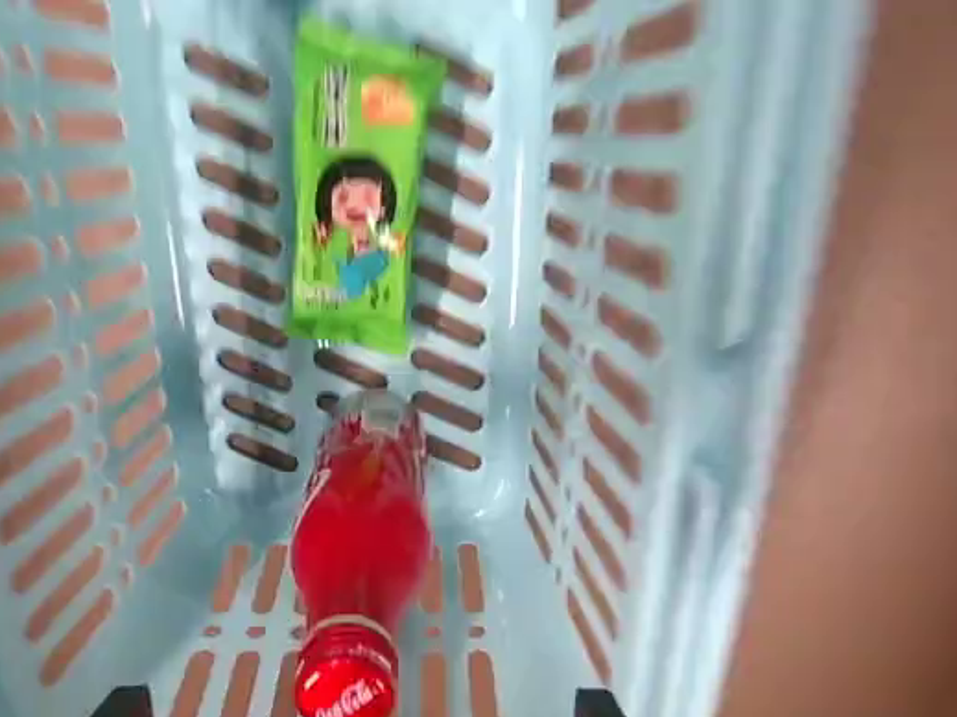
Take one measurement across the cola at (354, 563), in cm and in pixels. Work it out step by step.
Actual span: about 4.6 cm
Opposite edges: (290, 550), (420, 578)
Span in the image = sqrt((420 - 290)^2 + (578 - 550)^2) = 133 px
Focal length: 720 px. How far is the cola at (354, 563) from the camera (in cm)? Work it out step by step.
Depth = focal length * actual span / span in the image = 720 * 4.6 / 133 = 24.9 cm
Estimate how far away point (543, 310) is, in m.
0.31
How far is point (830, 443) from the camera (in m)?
0.37
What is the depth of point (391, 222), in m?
0.29
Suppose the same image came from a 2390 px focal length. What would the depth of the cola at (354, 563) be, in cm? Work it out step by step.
Depth = focal length * actual span / span in the image = 2390 * 4.6 / 133 = 82.7 cm
